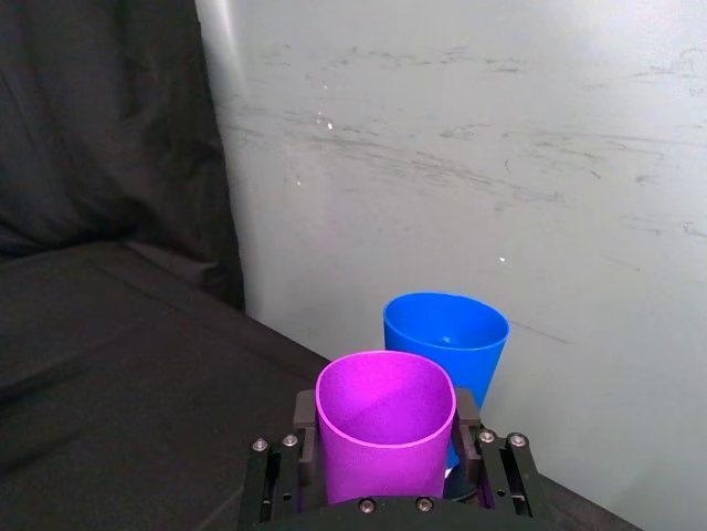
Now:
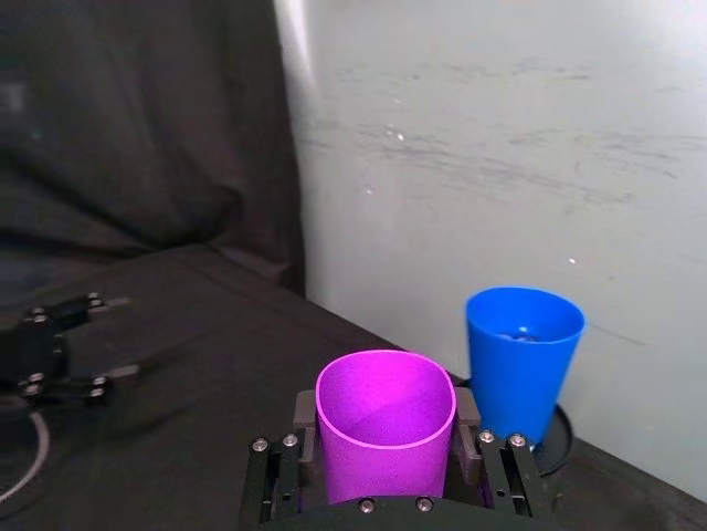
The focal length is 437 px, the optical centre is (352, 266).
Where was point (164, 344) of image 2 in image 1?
[52, 360]
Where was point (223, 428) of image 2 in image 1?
[111, 462]
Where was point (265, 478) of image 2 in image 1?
on the gripper
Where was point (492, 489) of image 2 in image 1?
on the gripper
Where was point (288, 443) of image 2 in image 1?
on the gripper
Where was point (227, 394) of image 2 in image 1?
[120, 419]
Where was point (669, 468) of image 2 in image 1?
[591, 462]
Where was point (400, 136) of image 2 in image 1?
[329, 125]
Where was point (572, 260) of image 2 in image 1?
[502, 259]
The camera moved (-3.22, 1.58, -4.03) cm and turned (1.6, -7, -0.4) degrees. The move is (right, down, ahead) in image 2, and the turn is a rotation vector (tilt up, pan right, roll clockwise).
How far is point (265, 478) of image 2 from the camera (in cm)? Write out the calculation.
Same point in image 1: it moves with the camera, so can't triangulate
Depth by eye ≈ 13.0 cm
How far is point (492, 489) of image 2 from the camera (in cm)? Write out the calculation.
Same point in image 1: it moves with the camera, so can't triangulate
Depth by eye ≈ 12.4 cm
